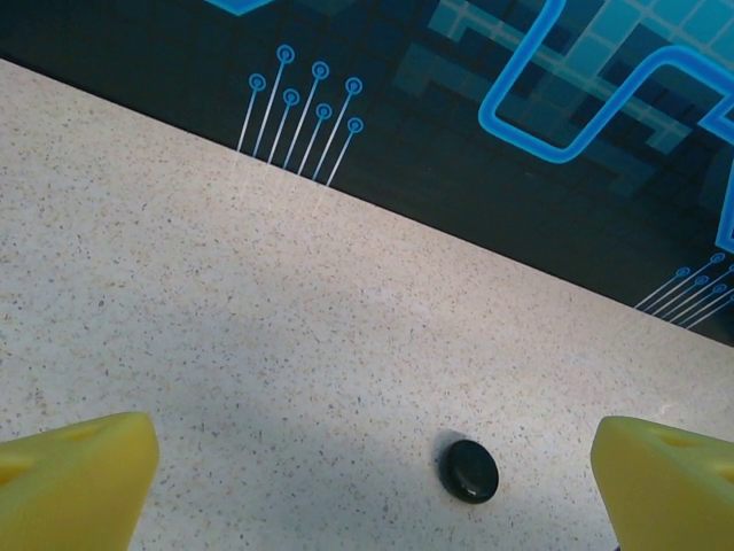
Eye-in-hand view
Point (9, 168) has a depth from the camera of 37.0 cm.
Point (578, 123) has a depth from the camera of 47.7 cm.
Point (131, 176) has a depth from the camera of 41.9 cm.
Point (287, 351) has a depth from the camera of 37.0 cm.
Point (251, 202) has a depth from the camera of 46.6 cm.
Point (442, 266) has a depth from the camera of 53.4 cm.
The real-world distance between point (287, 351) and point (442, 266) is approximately 23.8 cm.
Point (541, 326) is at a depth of 54.3 cm.
